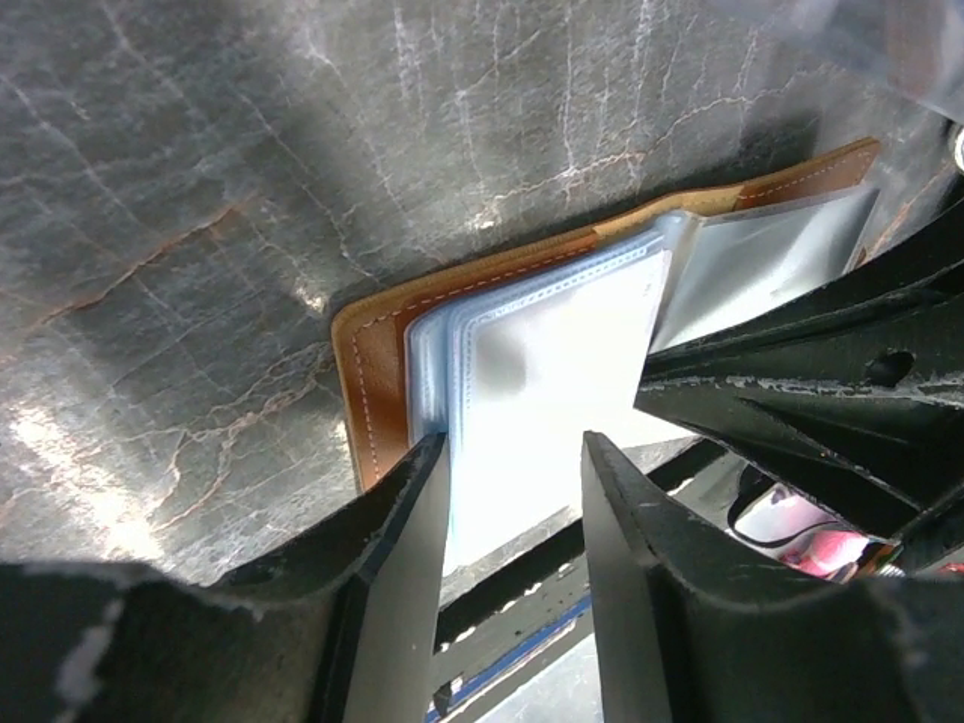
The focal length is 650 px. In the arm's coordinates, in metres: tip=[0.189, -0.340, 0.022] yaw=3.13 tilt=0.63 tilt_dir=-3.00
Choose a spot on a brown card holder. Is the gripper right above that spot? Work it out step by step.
Brown card holder: at (368, 330)
Going straight down, the gripper lands at: (494, 423)
Offset right in the picture ≈ -0.023 m
Offset up in the picture ≈ 0.037 m
Picture right, in the arm's axes = (cos(yaw), sin(yaw)) = (cos(3.13), sin(3.13)) = (-1.000, 0.012)
Picture up, in the arm's axes = (-sin(yaw), cos(yaw)) = (-0.012, -1.000)
Move = offset right × picture right + offset up × picture up = -0.023 × (-1.000, 0.012) + 0.037 × (-0.012, -1.000) = (0.023, -0.037) m
Target = tip + move = (0.189, -0.340) + (0.023, -0.037) = (0.212, -0.377) m
Length of the move = √(0.023² + (-0.037)²) = 0.044 m
Lined up (within 0.02 m)? 0.044 ≥ 0.02, so no
